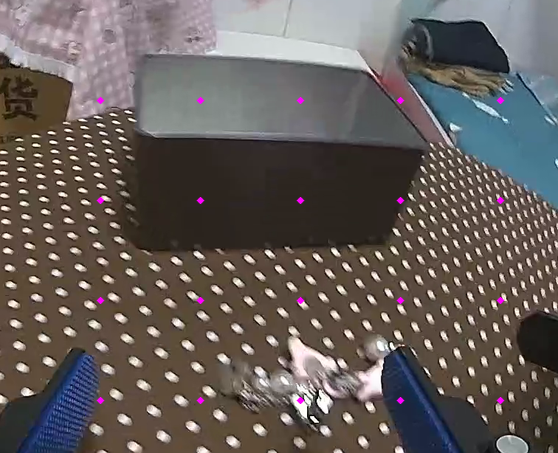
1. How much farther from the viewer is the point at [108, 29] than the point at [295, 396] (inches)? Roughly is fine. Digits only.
21
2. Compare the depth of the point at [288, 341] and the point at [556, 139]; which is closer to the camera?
point at [288, 341]
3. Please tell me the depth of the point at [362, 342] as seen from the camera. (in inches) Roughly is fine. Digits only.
8
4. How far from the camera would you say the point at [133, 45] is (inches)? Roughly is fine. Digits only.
32
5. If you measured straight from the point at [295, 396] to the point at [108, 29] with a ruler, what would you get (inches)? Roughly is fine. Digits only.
29
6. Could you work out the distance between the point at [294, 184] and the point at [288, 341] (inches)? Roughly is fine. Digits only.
3
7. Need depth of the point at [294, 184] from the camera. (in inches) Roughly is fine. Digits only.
9
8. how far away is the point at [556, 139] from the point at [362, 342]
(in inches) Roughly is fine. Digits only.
55
